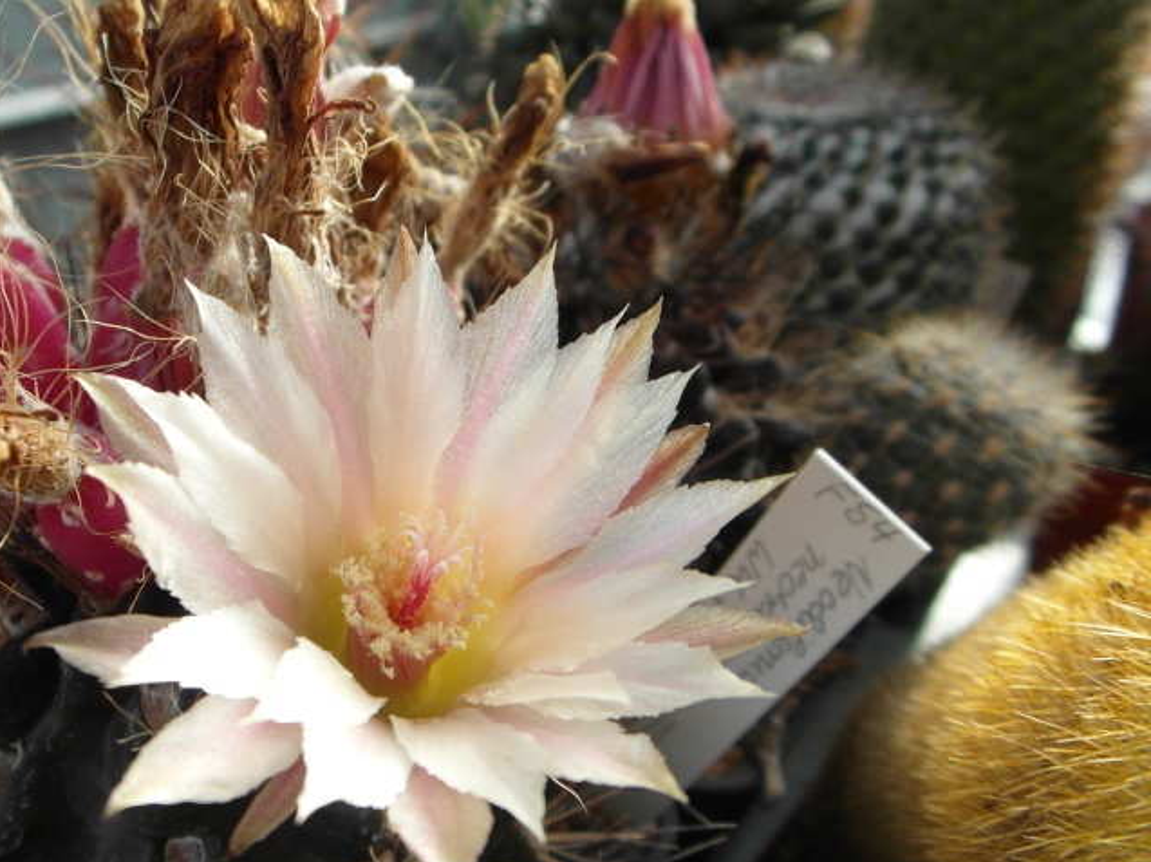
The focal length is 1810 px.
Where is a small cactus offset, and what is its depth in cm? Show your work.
Pixel: (949, 427)
Endpoints: (786, 387), (1090, 459)
Size in pixels = sqrt((1090 - 786)^2 + (459 - 387)^2) = 312 px
Physical size ≈ 2.6 cm
Depth = focal length * physical size / size in pixels = 1810 * 2.6 / 312 = 15.1 cm
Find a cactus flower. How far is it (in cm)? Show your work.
Pixel: (412, 561)
Endpoints: (33, 642), (781, 626)
Size in pixels = sqrt((781 - 33)^2 + (642 - 626)^2) = 748 px
Physical size ≈ 3.9 cm
Depth = focal length * physical size / size in pixels = 1810 * 3.9 / 748 = 9.4 cm
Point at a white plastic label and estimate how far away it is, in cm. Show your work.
Pixel: (804, 590)
Endpoints: (678, 777), (870, 492)
Size in pixels = sqrt((870 - 678)^2 + (777 - 492)^2) = 344 px
Physical size ≈ 2.2 cm
Depth = focal length * physical size / size in pixels = 1810 * 2.2 / 344 = 11.6 cm
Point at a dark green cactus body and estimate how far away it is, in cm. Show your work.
Pixel: (866, 192)
Endpoints: (765, 65), (960, 304)
Size in pixels = sqrt((960 - 765)^2 + (304 - 65)^2) = 308 px
Physical size ≈ 3.0 cm
Depth = focal length * physical size / size in pixels = 1810 * 3.0 / 308 = 17.6 cm
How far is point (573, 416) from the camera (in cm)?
9.6
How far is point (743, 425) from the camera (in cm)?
13.0
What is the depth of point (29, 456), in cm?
9.1
